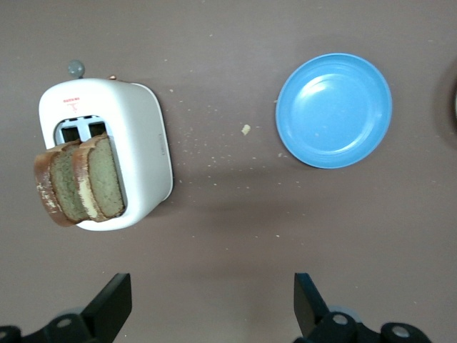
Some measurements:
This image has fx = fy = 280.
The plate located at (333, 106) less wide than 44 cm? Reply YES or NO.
YES.

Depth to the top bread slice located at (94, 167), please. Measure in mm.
339

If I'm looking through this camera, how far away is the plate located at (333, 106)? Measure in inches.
19.5

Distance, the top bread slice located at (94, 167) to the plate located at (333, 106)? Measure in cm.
40.2

